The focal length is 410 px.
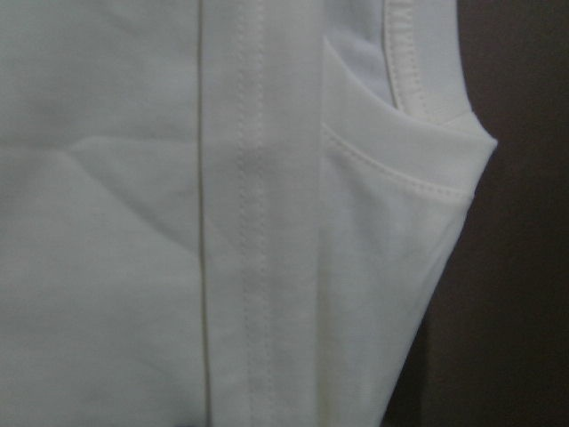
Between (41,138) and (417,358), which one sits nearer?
(41,138)

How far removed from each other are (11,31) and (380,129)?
4.59 inches

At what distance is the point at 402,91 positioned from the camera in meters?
0.143

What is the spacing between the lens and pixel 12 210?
0.122 metres

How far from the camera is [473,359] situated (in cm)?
15.6

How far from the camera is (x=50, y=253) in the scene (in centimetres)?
12.4

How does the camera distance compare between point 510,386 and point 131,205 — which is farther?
point 510,386

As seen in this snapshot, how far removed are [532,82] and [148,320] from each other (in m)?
0.162

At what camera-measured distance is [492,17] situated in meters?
0.151

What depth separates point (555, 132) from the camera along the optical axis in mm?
158

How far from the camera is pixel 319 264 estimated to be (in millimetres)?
139

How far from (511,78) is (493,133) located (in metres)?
0.022

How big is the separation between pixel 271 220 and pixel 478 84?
0.302 ft

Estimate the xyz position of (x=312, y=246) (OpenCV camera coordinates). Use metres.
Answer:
(0.009, 0.012, 0.138)

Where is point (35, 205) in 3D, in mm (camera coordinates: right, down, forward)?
(-75, -2, 123)

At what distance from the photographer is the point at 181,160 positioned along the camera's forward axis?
0.130m

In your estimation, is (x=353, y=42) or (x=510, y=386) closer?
(x=353, y=42)

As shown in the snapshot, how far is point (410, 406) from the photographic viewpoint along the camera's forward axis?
0.152 meters

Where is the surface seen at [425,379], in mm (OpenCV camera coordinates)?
(52, 62, 152)

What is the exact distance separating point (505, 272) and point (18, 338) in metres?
0.168

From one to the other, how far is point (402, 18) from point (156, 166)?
97 millimetres
